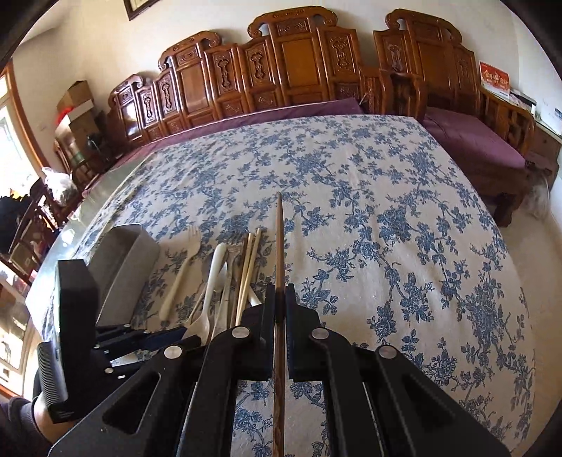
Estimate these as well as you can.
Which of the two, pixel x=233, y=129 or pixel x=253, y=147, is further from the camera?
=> pixel x=233, y=129
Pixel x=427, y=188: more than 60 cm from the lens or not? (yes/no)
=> No
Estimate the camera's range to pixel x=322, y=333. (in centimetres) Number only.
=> 7.8
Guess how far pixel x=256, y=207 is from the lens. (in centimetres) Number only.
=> 34.4
